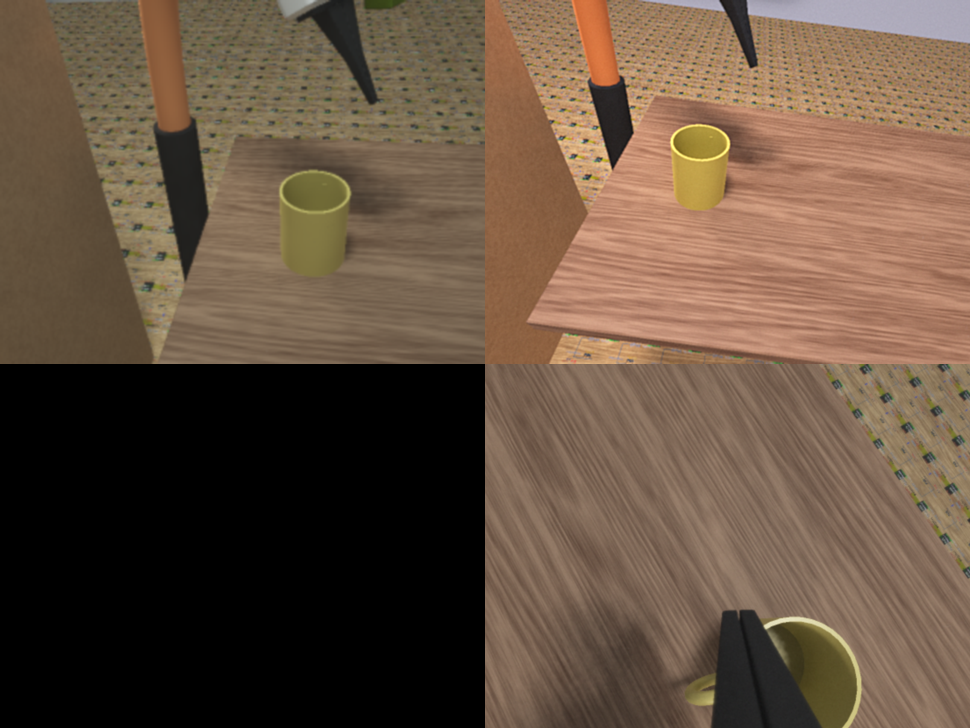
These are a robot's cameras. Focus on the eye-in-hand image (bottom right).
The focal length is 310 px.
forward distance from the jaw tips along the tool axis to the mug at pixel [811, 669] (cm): 14.7
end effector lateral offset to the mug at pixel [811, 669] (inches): 3.6 to the right
